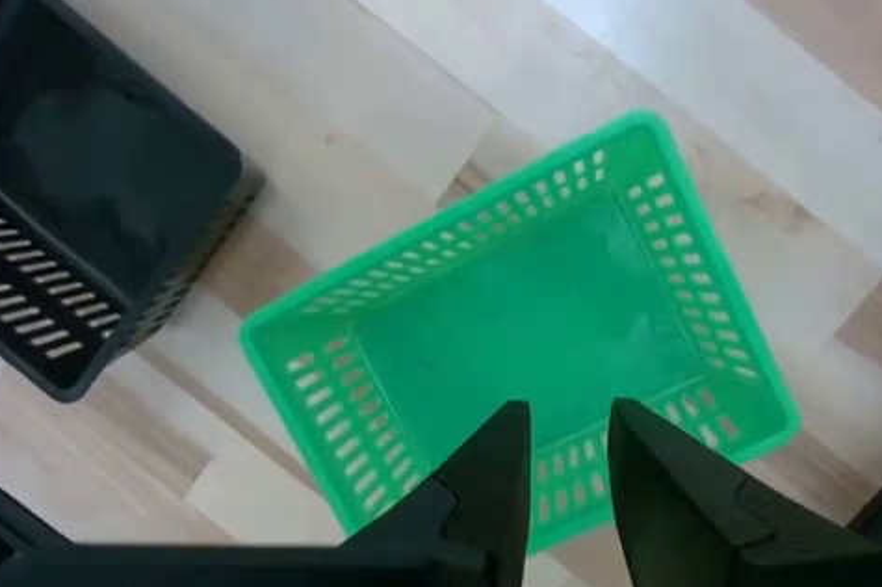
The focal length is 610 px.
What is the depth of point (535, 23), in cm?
23.5
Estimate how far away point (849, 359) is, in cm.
24.3
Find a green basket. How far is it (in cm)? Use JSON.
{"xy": [550, 300], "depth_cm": 25.0}
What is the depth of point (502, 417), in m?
0.10
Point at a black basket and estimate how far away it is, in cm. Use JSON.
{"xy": [84, 190], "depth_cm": 26.1}
